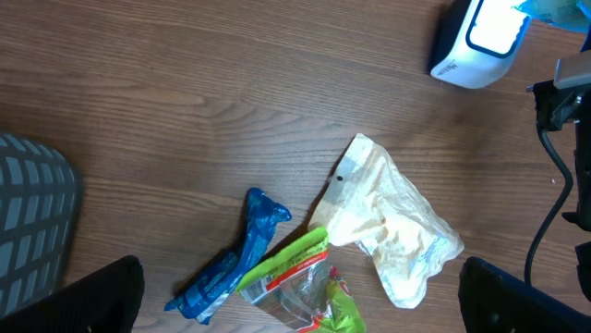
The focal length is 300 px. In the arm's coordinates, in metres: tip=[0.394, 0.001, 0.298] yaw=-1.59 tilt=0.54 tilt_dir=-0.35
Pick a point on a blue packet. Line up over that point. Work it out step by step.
Blue packet: pixel (198, 303)
Going straight down, the gripper lands at: (252, 205)
Gap right in the picture ~ -0.061 m
Gap up in the picture ~ -0.112 m
Picture right, in the arm's axes = (cos(yaw), sin(yaw)) = (cos(-1.59), sin(-1.59)) = (-0.019, -1.000)
Picture up, in the arm's axes = (-sin(yaw), cos(yaw)) = (1.000, -0.019)
Move = gap right * picture right + gap up * picture up = -0.061 * (-0.019, -1.000) + (-0.112) * (1.000, -0.019) = (-0.111, 0.063) m
Target = tip + move = (0.394, 0.001) + (-0.111, 0.063) = (0.283, 0.064) m
Length of the move = sqrt((-0.111)**2 + 0.063**2) = 0.128 m
Lined up already (within 0.02 m)? 0.128 >= 0.02, so no
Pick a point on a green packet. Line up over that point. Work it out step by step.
Green packet: pixel (294, 286)
Going straight down, the gripper lands at: (252, 205)
Gap right in the picture ~ 0.048 m
Gap up in the picture ~ -0.090 m
Picture right, in the arm's axes = (cos(yaw), sin(yaw)) = (cos(-1.59), sin(-1.59)) = (-0.019, -1.000)
Picture up, in the arm's axes = (-sin(yaw), cos(yaw)) = (1.000, -0.019)
Move = gap right * picture right + gap up * picture up = 0.048 * (-0.019, -1.000) + (-0.090) * (1.000, -0.019) = (-0.091, -0.046) m
Target = tip + move = (0.394, 0.001) + (-0.091, -0.046) = (0.303, -0.045) m
Length of the move = sqrt((-0.091)**2 + (-0.046)**2) = 0.102 m
Lined up already (within 0.02 m)? 0.102 >= 0.02, so no
